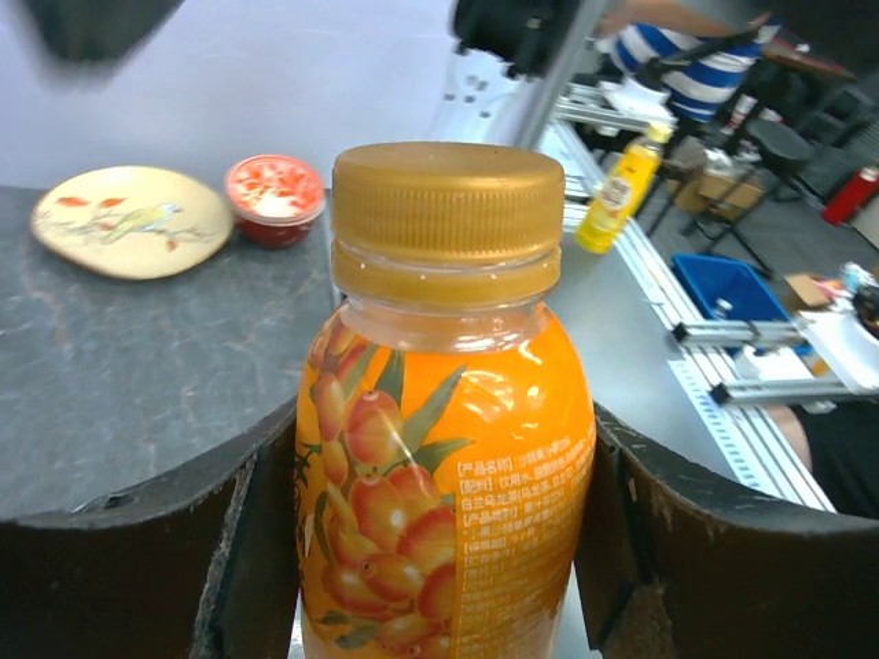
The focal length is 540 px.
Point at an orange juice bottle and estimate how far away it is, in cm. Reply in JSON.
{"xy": [447, 422], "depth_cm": 8.1}
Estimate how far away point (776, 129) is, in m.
2.39
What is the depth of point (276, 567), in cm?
5.6
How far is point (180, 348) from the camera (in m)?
0.56
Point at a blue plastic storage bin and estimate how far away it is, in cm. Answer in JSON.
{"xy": [709, 280], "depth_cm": 176.7}
